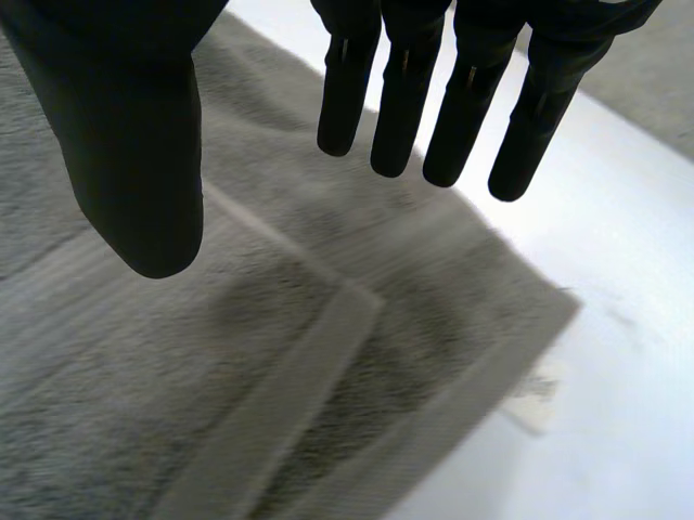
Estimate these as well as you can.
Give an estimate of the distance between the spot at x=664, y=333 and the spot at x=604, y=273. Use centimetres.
4.7 cm

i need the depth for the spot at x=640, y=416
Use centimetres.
20.7 cm

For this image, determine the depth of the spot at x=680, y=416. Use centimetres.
21.5 cm

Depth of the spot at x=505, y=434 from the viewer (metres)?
0.181 m

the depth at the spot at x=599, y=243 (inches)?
11.7 in

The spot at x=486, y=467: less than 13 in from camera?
yes

